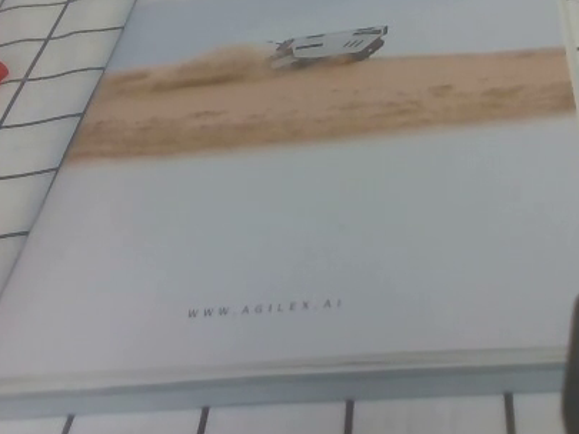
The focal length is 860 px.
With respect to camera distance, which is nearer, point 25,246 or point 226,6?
point 25,246

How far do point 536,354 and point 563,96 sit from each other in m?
0.119

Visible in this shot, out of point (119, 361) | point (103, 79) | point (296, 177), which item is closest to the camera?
point (119, 361)

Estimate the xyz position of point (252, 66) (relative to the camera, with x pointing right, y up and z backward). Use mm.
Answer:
(-17, 70, -399)

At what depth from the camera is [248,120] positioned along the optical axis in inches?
14.68

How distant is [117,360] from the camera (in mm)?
297

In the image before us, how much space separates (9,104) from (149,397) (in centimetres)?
23.0

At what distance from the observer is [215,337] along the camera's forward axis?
294 millimetres

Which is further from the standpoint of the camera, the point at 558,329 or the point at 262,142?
the point at 262,142

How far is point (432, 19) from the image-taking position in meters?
0.387

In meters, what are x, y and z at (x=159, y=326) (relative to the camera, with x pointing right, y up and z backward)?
(-0.045, -0.038, -0.304)

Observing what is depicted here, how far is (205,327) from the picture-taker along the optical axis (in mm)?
298

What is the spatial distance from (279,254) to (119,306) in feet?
0.200

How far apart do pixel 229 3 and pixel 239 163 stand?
12.9cm

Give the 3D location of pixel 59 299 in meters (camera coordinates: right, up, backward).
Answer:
(-0.086, -0.031, -0.327)

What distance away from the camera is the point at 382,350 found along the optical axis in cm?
26.8

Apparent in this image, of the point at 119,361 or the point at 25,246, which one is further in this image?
the point at 25,246

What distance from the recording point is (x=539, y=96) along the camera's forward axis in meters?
0.330

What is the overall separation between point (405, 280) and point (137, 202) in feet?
0.410

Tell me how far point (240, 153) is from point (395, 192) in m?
0.075

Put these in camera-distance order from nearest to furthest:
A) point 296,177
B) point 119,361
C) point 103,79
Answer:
point 119,361 → point 296,177 → point 103,79

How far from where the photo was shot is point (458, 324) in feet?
0.874

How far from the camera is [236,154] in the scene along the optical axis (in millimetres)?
359
